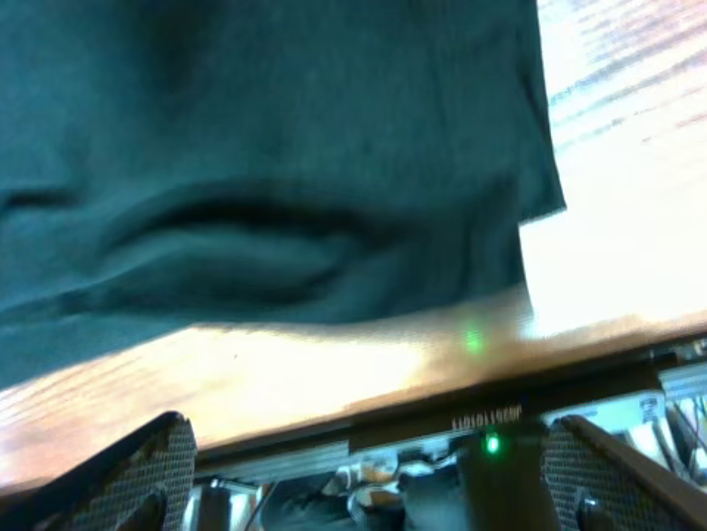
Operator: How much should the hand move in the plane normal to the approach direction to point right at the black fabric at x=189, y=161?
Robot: left 50 mm; up 42 mm
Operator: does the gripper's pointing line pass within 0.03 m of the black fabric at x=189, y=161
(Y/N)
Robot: N
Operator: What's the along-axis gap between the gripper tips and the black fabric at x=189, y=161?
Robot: 58 mm
